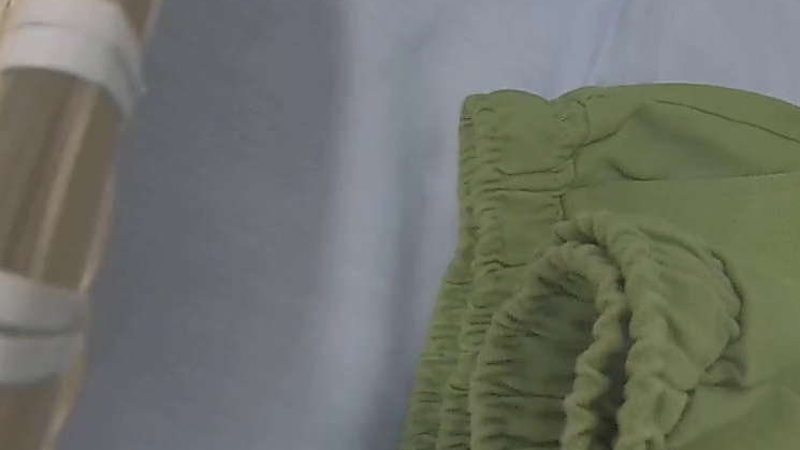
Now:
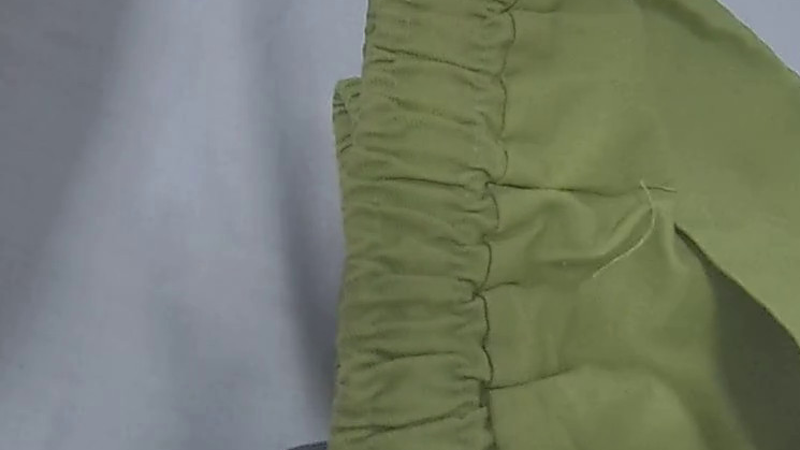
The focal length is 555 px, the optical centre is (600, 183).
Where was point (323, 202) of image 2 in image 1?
[439, 228]
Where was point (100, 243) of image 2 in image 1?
[241, 249]
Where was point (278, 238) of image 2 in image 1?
[395, 258]
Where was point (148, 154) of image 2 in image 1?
[289, 174]
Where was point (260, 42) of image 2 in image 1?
[397, 75]
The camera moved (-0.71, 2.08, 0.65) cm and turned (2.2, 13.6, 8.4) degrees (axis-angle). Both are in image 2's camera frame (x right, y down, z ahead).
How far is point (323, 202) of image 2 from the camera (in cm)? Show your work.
Match in image 1: (439, 228)
Lens distortion: too large to triangulate
Depth by eye ≈ 12.0 cm
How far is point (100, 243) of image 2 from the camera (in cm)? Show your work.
Match in image 1: (241, 249)
Lens distortion: too large to triangulate
Depth by eye ≈ 8.2 cm
